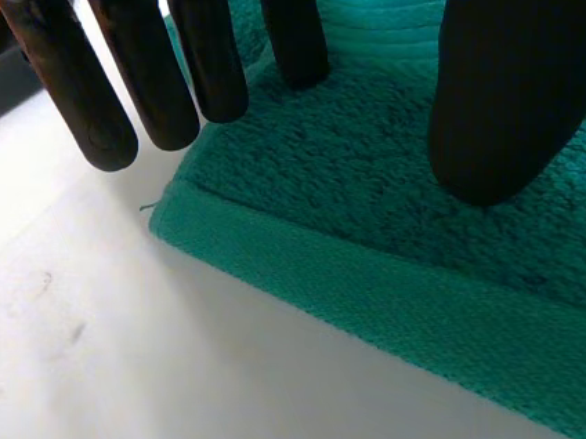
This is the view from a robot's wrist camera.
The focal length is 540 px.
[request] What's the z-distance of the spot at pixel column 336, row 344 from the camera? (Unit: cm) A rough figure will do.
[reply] Roughly 13 cm.
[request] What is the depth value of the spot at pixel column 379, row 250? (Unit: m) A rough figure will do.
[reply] It's about 0.13 m away.
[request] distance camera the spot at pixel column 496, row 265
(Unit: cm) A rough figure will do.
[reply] Approximately 12 cm.
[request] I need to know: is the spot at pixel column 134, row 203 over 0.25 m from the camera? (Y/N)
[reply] N
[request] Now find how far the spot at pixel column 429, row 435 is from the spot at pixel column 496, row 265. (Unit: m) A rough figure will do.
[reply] The distance is about 0.04 m.
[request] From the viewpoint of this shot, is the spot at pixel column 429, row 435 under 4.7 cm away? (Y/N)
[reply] N
